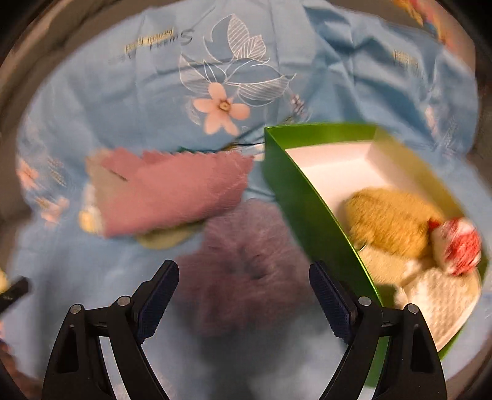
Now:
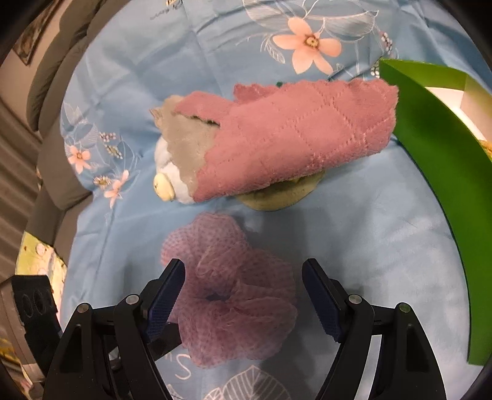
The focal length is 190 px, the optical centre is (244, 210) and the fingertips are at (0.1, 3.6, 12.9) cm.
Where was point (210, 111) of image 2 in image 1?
[124, 169]
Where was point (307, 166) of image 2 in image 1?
[174, 219]
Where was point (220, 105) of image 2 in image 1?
[132, 165]
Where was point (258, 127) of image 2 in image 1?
[150, 188]
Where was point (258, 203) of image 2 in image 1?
[149, 243]
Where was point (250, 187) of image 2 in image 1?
[138, 231]
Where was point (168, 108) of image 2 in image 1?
[97, 160]
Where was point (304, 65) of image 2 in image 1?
[214, 127]
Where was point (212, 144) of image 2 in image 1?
[120, 196]
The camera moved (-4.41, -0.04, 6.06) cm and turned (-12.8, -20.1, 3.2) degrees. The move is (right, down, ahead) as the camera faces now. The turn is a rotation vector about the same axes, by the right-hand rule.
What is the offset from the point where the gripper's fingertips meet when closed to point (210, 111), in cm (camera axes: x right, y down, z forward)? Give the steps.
Same point in image 1: (124, 169)
Lens distortion: too large to triangulate
Depth ~ 15.3 cm
Right of the camera ~ -3.1 cm
Down from the camera ~ -8.9 cm
Offset = (right, down, depth) - fingertips = (-3.1, -8.9, 15.3) - (0.1, 3.6, 12.9) = (-3.2, -12.5, 2.4) cm
Would the fingertips close on that exact spot? no
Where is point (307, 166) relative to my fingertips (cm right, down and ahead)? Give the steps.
Same point in image 1: (174, 219)
Lens distortion: too large to triangulate
Depth ~ 11.3 cm
Right of the camera ~ 4.0 cm
Down from the camera ~ -2.8 cm
Offset = (right, down, depth) - fingertips = (4.0, -2.8, 11.3) - (0.1, 3.6, 12.9) = (3.9, -6.4, -1.6) cm
Would the fingertips close on that exact spot? no
